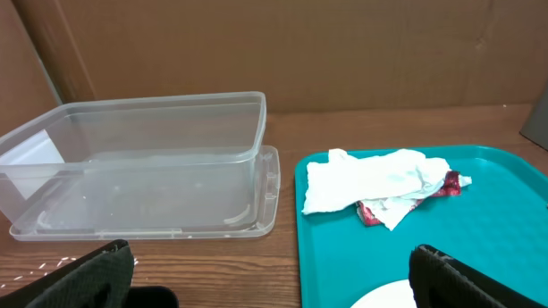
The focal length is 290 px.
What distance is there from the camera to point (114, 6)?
0.545 m

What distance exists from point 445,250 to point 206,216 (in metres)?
0.249

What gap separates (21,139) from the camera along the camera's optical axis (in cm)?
35.9

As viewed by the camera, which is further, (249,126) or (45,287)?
(249,126)

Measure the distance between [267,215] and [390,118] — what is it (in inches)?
13.56

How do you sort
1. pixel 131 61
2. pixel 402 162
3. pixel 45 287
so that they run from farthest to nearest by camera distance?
pixel 131 61 > pixel 402 162 > pixel 45 287

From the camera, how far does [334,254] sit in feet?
0.952

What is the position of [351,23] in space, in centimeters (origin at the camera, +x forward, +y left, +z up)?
(52.2, -14.1, 23.6)

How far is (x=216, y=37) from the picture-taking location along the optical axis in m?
0.557

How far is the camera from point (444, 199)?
0.345m

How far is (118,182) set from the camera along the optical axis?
29.7 cm

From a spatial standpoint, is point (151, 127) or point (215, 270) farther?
point (151, 127)

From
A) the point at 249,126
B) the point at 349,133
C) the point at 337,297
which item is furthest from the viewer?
the point at 349,133

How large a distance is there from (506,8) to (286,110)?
42.4 cm

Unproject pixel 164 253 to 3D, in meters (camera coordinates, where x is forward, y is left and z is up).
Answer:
(0.312, 0.118, -0.107)

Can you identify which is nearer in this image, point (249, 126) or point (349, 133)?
point (249, 126)

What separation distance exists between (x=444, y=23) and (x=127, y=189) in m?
0.570

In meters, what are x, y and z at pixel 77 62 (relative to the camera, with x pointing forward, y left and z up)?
(0.616, 0.422, 0.196)

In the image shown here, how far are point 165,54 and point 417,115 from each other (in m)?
0.512

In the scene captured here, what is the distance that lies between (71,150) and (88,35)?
0.282 metres

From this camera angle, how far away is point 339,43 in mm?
543

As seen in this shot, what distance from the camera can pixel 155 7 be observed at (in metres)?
0.538

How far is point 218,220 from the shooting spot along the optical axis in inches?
12.92
